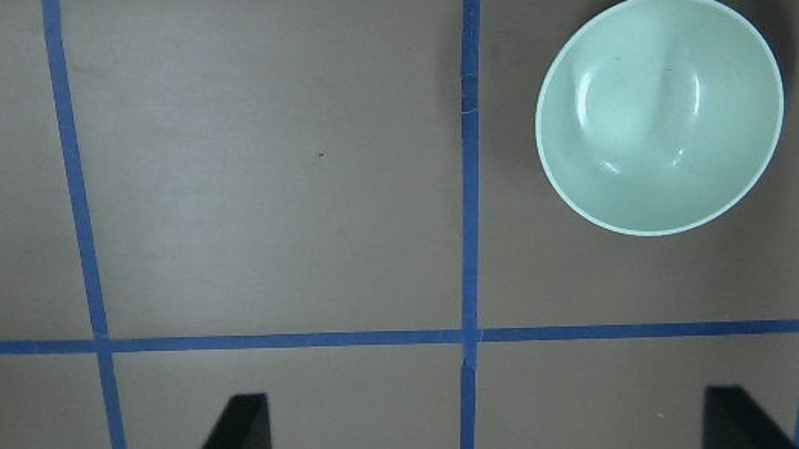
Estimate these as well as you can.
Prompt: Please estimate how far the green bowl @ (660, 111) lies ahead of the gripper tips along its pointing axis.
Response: ~28.6 cm

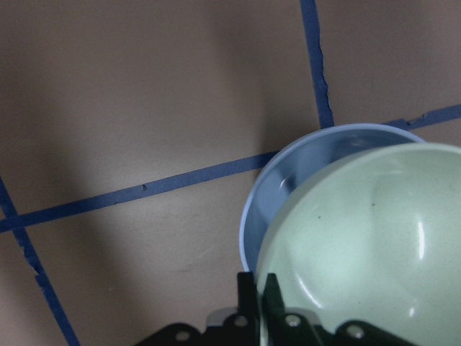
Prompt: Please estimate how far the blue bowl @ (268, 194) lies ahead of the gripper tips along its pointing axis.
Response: ~9.1 cm

